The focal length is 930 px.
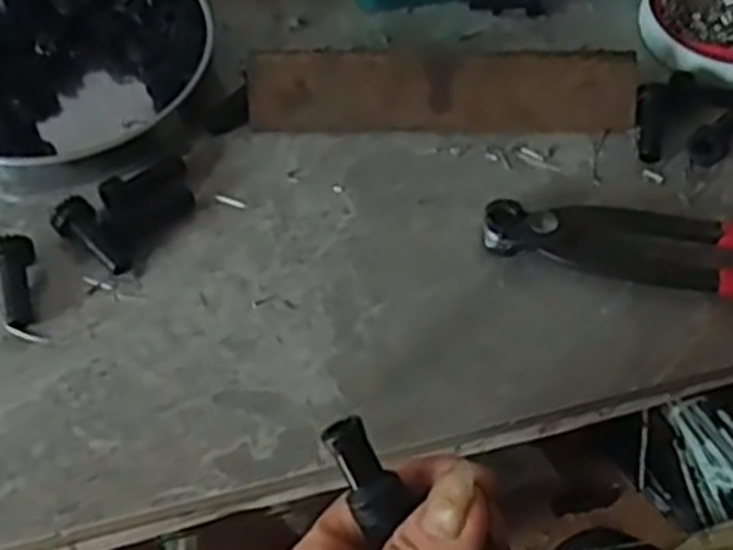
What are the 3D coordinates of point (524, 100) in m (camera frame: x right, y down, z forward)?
(0.075, -0.083, 0.440)

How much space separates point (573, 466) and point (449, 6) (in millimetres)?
824

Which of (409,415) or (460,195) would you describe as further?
(460,195)

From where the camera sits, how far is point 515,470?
3.696ft

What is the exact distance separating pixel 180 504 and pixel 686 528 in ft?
3.012

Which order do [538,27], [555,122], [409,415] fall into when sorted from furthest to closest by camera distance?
[538,27] → [555,122] → [409,415]

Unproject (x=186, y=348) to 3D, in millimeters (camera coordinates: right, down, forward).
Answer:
(-72, 30, 379)

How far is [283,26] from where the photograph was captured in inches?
19.33

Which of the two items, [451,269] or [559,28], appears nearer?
[451,269]

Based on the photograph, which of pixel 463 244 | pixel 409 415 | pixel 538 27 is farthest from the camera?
pixel 538 27

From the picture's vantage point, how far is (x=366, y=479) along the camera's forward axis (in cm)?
28.1

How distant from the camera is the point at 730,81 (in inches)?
17.76

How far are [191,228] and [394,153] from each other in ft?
0.327

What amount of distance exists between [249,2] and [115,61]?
0.260ft

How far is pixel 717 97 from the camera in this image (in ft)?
1.465

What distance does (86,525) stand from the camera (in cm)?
33.7

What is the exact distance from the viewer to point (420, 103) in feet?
1.434

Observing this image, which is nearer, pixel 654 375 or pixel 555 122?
pixel 654 375

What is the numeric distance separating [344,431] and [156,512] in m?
0.100

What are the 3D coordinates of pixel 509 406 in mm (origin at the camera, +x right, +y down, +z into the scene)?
(56, 51, 358)

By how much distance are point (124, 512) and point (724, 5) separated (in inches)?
15.19

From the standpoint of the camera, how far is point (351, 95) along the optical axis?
17.28 inches

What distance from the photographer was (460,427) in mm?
356
